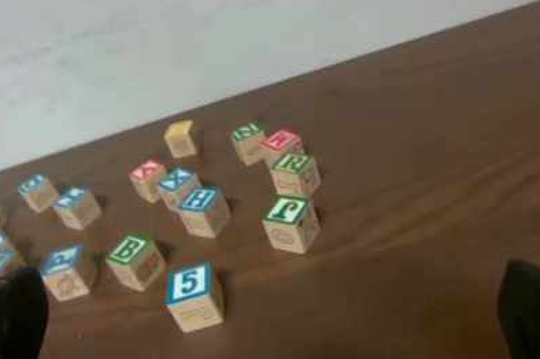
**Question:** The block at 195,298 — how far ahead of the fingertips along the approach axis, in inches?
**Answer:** The block at 195,298: 5.9 inches.

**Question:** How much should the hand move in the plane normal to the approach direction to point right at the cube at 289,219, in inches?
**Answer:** The alignment correction needed for the cube at 289,219 in the end effector's frame is 0.6 inches right and 4.5 inches down.

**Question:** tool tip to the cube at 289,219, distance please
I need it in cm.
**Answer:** The cube at 289,219 is 23.1 centimetres away.

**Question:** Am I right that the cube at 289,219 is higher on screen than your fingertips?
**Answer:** Yes.

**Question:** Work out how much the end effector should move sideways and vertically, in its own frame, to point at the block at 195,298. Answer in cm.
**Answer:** The gripper should go 4.7 centimetres left and 13.9 centimetres down.

